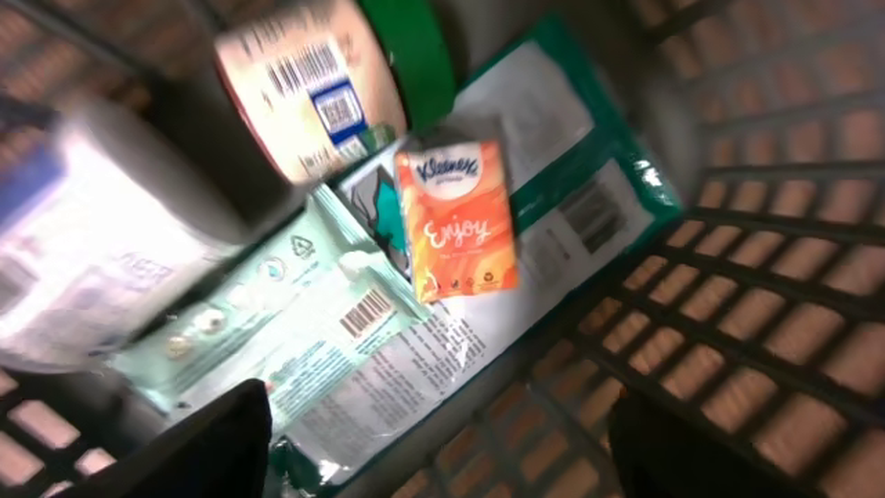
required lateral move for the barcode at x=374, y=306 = left
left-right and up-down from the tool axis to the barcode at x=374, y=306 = left 35 mm, down 52 mm
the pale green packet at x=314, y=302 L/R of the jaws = left
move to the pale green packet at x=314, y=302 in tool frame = left 63 mm, down 47 mm, forward 114 mm
